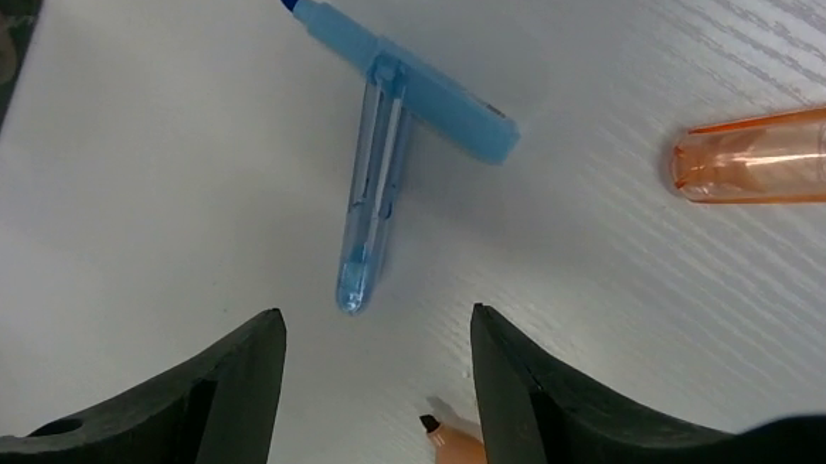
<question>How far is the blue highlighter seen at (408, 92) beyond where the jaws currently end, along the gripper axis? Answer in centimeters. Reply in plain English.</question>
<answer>The along-axis distance from the fingertips to the blue highlighter seen at (408, 92) works out to 4.9 centimeters.</answer>
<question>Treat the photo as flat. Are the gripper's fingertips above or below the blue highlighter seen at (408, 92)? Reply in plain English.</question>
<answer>The gripper's fingertips appear below the blue highlighter seen at (408, 92) in the photo.</answer>
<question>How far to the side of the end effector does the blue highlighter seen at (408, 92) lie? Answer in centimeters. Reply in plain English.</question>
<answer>Measured left/right from the fingertips, the blue highlighter seen at (408, 92) sits 0.9 centimeters right.</answer>
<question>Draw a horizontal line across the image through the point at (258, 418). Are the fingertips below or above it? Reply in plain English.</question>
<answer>The fingertips appear above the point at (258, 418) in the image.</answer>
